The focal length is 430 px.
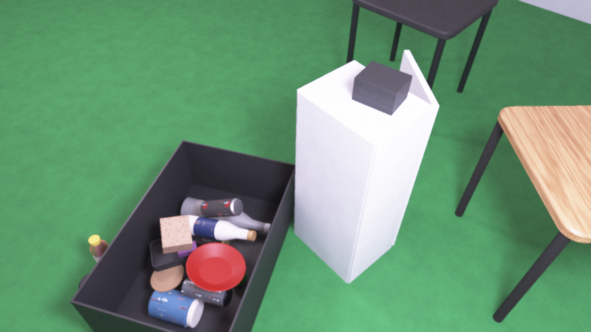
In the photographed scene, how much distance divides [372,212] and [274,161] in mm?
403

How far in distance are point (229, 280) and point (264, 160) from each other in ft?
1.32

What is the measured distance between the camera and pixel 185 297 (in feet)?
3.88

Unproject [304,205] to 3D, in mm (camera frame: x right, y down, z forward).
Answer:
(27, 118, 1280)

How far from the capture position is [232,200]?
1255mm

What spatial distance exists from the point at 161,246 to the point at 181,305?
0.671 feet

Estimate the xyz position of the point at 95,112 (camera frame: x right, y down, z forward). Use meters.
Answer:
(-0.870, -0.232, 1.863)

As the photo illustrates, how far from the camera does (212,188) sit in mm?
1566

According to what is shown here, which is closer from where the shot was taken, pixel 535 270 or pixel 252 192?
pixel 535 270

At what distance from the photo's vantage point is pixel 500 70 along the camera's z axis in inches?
83.95

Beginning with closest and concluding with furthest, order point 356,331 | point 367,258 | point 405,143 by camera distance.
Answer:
1. point 405,143
2. point 356,331
3. point 367,258

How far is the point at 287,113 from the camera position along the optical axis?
1.88m

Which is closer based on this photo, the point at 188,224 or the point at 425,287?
the point at 188,224

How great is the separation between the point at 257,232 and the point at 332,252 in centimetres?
28.3

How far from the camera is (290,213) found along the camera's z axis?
4.678ft

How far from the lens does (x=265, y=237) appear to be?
4.672ft

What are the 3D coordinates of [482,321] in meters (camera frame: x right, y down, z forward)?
(0.542, 0.450, 1.238)

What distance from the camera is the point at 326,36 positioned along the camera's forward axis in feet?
7.68

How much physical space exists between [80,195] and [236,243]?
0.62m

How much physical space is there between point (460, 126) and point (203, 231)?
1.19 meters

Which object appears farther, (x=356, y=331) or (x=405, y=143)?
(x=356, y=331)

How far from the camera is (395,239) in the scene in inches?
54.51

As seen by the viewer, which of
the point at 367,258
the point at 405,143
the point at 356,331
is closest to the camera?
the point at 405,143
